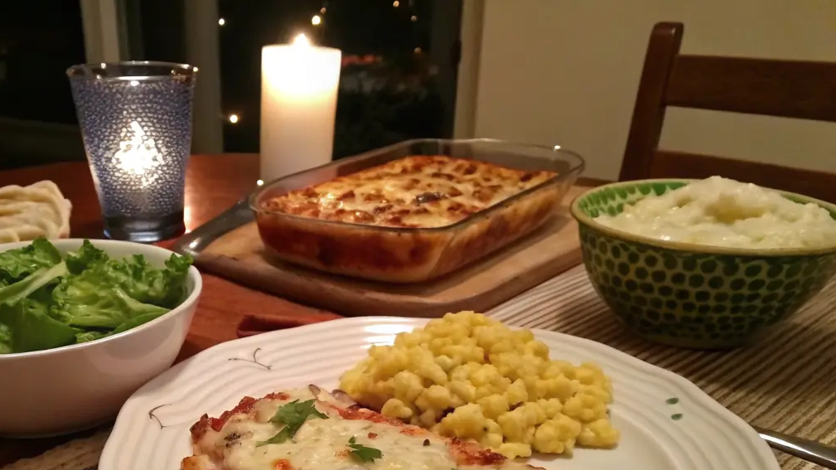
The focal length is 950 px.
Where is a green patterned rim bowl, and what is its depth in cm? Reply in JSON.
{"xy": [700, 273], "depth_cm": 57.6}
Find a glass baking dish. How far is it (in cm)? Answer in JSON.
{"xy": [414, 242], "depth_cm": 67.2}
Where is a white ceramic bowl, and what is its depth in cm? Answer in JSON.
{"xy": [35, 374], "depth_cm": 45.3}
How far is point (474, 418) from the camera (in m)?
0.496
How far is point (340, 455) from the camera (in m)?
0.434
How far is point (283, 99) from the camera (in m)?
0.871
